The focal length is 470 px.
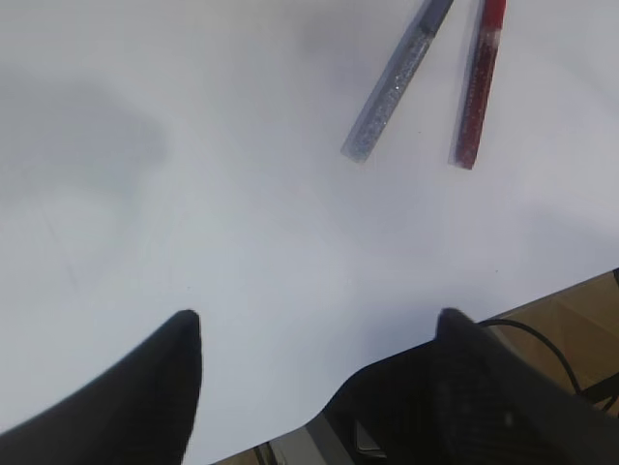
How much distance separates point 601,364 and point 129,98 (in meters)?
1.294

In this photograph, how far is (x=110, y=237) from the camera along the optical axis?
293 millimetres

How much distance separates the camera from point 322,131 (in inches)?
12.59

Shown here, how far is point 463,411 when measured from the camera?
100 millimetres

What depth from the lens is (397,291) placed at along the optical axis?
34.3cm

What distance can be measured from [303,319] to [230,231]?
0.079 m

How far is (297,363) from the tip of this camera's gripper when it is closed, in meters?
0.221

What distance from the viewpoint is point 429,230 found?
34.6 cm

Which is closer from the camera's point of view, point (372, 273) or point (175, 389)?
point (175, 389)

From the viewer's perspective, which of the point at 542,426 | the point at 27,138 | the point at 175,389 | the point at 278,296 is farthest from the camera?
the point at 278,296

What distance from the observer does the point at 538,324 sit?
1.114 metres

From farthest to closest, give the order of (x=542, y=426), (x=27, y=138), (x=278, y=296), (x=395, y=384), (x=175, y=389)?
(x=395, y=384) → (x=278, y=296) → (x=27, y=138) → (x=175, y=389) → (x=542, y=426)

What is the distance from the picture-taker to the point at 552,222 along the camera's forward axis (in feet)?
1.215

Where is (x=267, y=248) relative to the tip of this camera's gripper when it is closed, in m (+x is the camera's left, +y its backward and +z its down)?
(0.031, -0.197, -0.010)

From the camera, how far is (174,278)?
30.5 cm

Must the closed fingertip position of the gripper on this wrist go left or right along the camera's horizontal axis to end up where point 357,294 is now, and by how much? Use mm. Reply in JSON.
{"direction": "right", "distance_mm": 31}

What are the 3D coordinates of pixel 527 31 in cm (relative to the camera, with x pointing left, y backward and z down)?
(-15.8, -35.0, -13.4)

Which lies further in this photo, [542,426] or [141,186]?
[141,186]

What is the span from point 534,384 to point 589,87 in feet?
1.169

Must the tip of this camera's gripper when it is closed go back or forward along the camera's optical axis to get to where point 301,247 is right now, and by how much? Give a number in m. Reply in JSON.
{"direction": "forward", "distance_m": 0.203}

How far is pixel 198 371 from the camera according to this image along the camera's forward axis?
116 millimetres

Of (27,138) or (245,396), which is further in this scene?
(245,396)

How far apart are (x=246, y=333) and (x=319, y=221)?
0.295ft

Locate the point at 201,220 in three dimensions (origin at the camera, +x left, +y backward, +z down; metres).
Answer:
(0.070, -0.306, 0.002)

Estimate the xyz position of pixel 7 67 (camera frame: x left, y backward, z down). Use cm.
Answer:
(17.1, -27.1, -8.4)

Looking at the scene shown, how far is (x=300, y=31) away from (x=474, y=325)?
0.252m

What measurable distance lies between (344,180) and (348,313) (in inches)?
3.67
